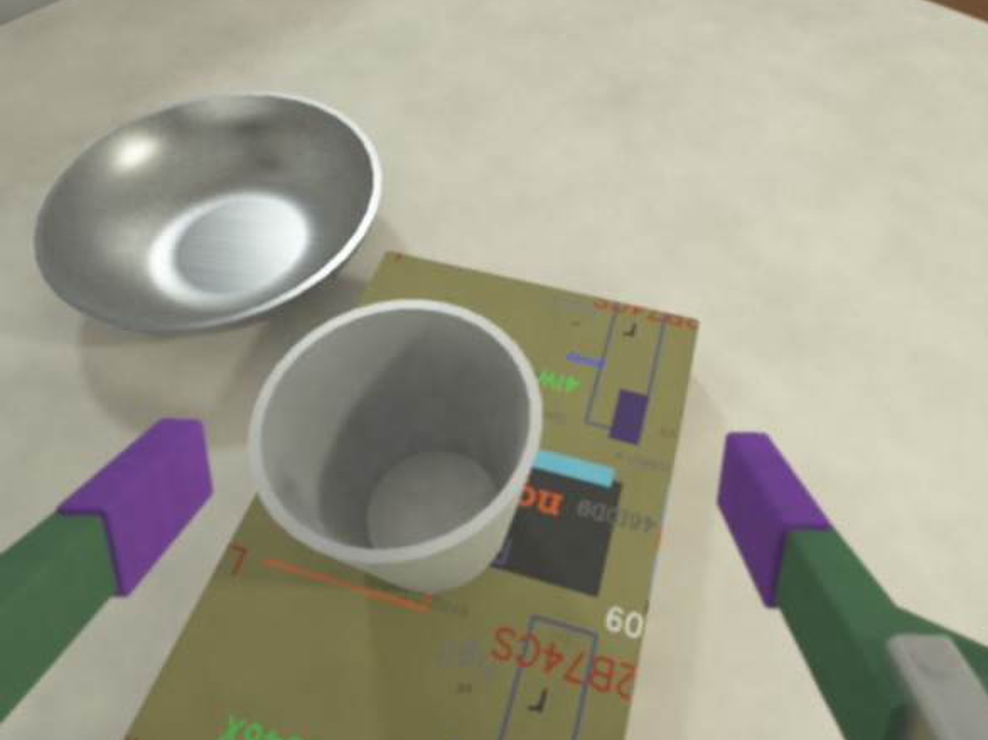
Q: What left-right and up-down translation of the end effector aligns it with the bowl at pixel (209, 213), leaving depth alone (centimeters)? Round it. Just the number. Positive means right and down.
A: [-16, -1]
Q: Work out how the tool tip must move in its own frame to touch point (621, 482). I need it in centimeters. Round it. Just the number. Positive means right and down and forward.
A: [4, 7, 10]
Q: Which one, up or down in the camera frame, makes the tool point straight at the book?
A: down
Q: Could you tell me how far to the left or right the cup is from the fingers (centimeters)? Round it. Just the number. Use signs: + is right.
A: -3
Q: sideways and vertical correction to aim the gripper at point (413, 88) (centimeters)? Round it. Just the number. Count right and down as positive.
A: [-6, -7]
